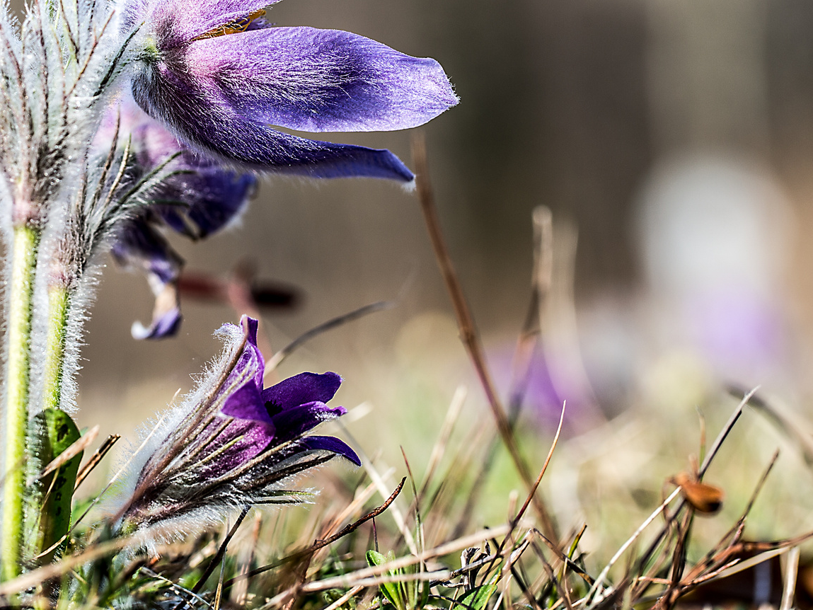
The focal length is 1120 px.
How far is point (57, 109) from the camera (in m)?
0.12
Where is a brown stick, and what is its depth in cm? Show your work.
Location: (470, 326)
Endpoints: (411, 141), (554, 540)
Apparent span = √((554 - 411)² + (540 - 141)²) = 424 px
Actual span ≈ 6.0 cm
Distance = focal length × actual span / apparent span = 1120 × 6.0 / 424 = 15.8 cm
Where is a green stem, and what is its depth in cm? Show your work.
Location: (15, 400)
Endpoints: (9, 579), (25, 225)
Apparent span = √((25 - 9)² + (579 - 225)²) = 354 px
Actual span ≈ 3.9 cm
Distance = focal length × actual span / apparent span = 1120 × 3.9 / 354 = 12.3 cm
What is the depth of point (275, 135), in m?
0.13
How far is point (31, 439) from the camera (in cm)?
12.3
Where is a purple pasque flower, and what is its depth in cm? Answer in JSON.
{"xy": [260, 60], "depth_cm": 12.9}
